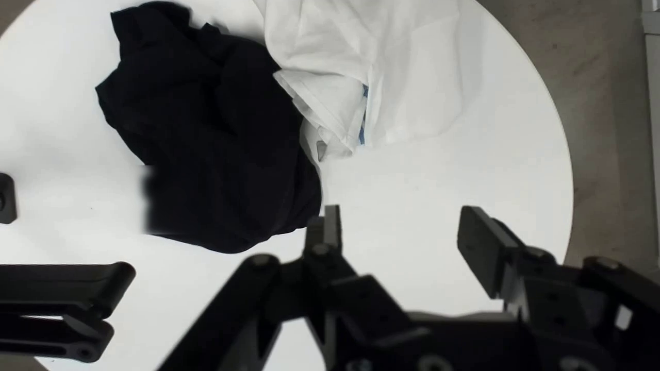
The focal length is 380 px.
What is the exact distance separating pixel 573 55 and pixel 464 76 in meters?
1.184

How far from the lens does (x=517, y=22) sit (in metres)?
1.331

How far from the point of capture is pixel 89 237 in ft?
1.879

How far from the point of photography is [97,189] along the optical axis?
0.541 m

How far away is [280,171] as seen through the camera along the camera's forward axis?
0.449 metres

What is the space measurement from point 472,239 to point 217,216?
0.355 m

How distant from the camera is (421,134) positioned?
1.650ft

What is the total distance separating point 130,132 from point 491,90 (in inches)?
18.40

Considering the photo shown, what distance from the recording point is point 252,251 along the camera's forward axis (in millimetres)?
606

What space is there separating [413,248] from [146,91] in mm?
444

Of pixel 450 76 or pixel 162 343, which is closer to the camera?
pixel 450 76

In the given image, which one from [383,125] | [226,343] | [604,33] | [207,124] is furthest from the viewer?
[604,33]

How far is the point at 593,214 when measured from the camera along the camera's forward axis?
1680 millimetres

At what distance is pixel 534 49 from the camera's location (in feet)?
4.499

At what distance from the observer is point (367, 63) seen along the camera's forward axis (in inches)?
17.48

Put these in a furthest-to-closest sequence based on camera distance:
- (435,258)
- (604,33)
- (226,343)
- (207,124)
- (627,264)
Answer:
1. (627,264)
2. (604,33)
3. (435,258)
4. (207,124)
5. (226,343)

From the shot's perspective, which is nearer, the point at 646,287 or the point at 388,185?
the point at 646,287

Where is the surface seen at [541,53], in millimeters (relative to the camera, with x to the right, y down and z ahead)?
(768, -484, 1379)

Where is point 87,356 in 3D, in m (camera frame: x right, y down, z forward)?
(-0.210, 0.147, 0.326)

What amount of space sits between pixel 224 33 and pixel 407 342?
0.467 meters

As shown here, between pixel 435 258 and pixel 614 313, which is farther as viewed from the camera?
pixel 435 258

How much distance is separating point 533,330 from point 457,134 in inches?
19.06

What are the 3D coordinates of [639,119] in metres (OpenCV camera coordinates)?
(1.219, -0.264, 1.498)
